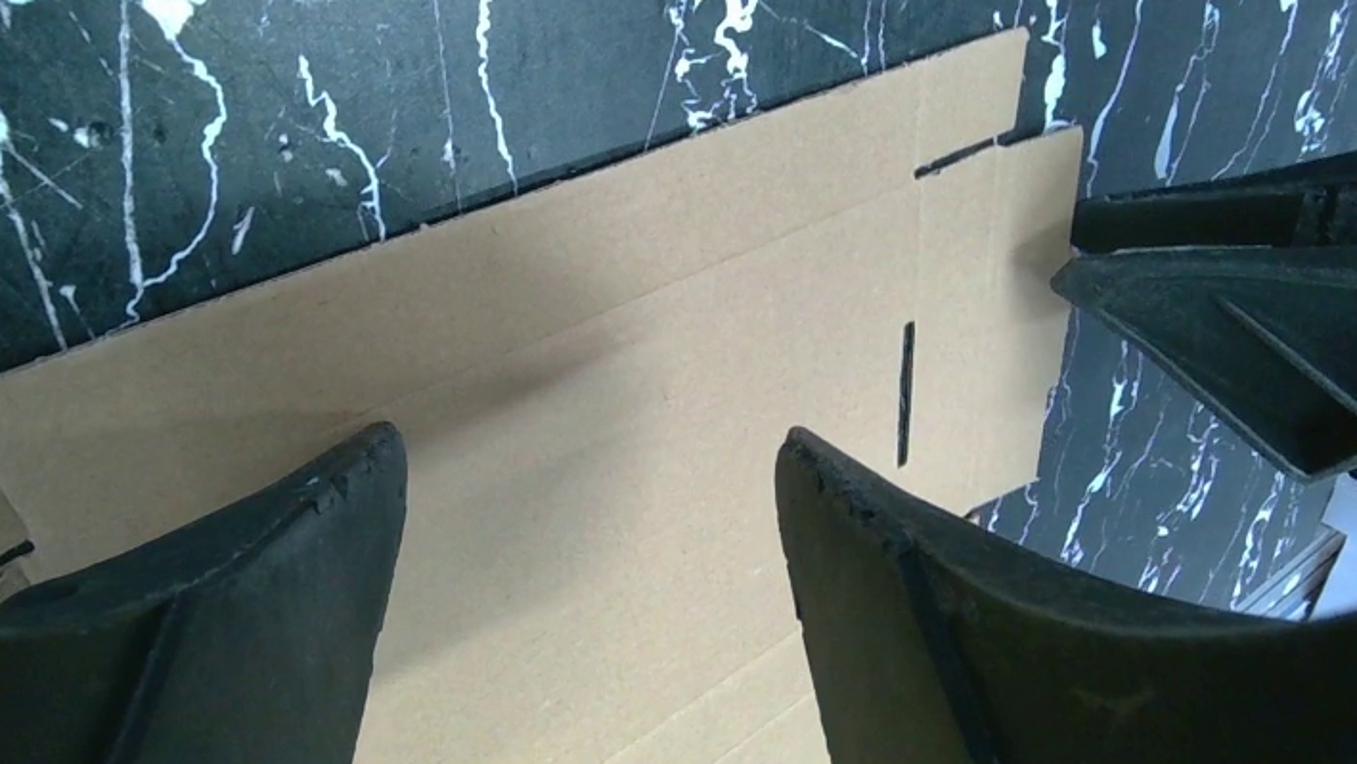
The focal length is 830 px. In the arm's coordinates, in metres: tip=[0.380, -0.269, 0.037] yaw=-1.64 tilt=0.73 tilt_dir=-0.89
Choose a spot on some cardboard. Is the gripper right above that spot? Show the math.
Cardboard: at (594, 339)
Spot straight below the gripper: (534, 393)
Offset right in the picture ≈ 0.014 m
Offset up in the picture ≈ 0.008 m
Picture right, in the arm's axes = (cos(yaw), sin(yaw)) = (cos(-1.64), sin(-1.64)) = (-0.069, -0.998)
Picture up, in the arm's axes = (-sin(yaw), cos(yaw)) = (0.998, -0.069)
Move = offset right × picture right + offset up × picture up = 0.014 × (-0.069, -0.998) + 0.008 × (0.998, -0.069) = (0.007, -0.015) m
Target = tip + move = (0.380, -0.269) + (0.007, -0.015) = (0.387, -0.284) m
Length of the move = √(0.007² + (-0.015)²) = 0.017 m
Lined up (within 0.02 m)? 0.017 < 0.02, so yes
